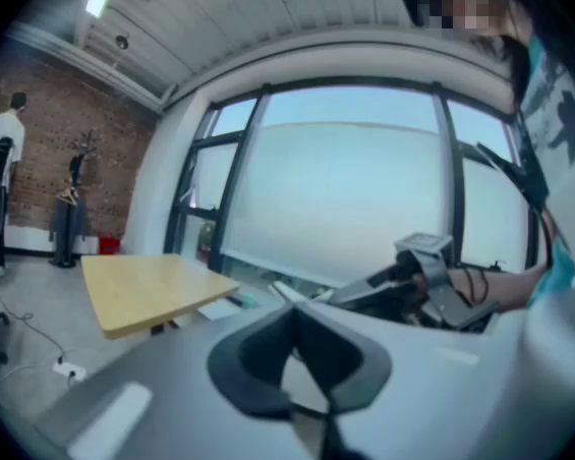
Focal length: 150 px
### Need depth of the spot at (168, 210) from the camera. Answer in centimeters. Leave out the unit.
165.9

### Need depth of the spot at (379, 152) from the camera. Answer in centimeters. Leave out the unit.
97.1

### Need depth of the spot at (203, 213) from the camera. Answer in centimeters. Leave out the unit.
149.1

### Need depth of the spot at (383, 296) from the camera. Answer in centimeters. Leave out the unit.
14.3

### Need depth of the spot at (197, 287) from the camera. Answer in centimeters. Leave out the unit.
61.5

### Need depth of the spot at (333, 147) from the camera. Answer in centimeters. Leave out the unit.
110.2

